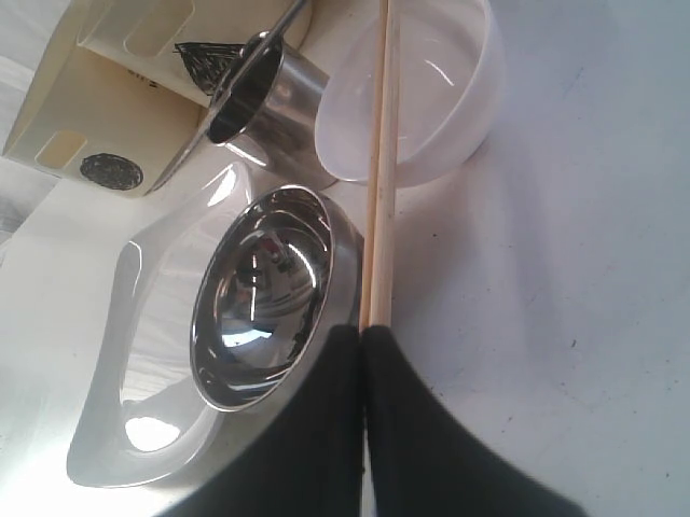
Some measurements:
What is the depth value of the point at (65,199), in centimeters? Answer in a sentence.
The camera sees the point at (65,199) at a depth of 90.1 cm.
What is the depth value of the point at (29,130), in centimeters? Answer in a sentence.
The camera sees the point at (29,130) at a depth of 58.8 cm.
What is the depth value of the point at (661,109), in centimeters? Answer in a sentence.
The camera sees the point at (661,109) at a depth of 23.6 cm.
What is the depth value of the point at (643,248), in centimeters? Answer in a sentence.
The camera sees the point at (643,248) at a depth of 21.5 cm.
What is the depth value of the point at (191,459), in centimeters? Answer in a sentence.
The camera sees the point at (191,459) at a depth of 31.8 cm.
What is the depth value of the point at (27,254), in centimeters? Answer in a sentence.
The camera sees the point at (27,254) at a depth of 90.2 cm.
